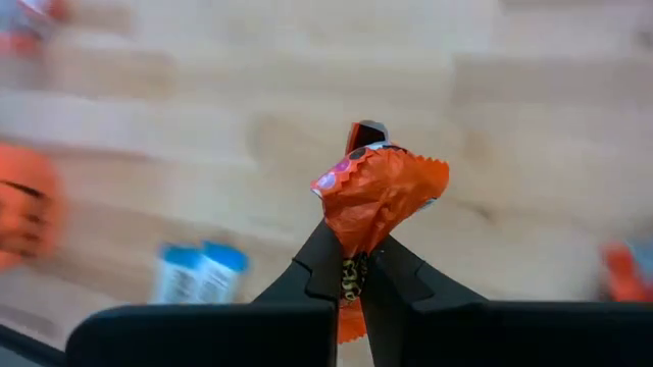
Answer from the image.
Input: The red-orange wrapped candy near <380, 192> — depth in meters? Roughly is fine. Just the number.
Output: 0.08
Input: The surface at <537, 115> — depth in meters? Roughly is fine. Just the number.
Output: 0.18
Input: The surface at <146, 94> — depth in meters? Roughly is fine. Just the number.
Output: 0.28
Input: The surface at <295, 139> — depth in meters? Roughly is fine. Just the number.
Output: 0.23
